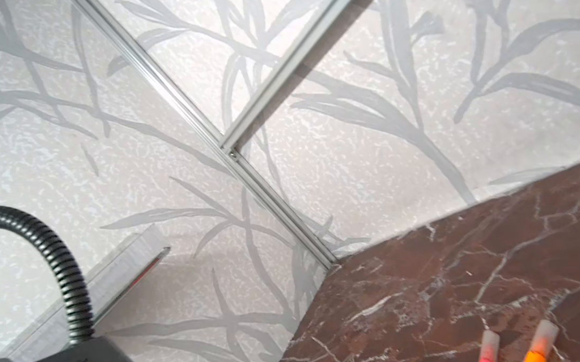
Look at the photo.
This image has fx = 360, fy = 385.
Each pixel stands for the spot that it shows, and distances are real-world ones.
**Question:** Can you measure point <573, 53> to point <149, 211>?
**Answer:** 740 millimetres

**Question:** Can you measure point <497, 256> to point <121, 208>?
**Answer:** 675 millimetres

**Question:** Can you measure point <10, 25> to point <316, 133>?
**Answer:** 671 millimetres

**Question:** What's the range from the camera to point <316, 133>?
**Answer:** 768 millimetres

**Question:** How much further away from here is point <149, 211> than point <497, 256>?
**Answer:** 263 millimetres

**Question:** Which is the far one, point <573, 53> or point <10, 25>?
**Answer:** Point <10, 25>

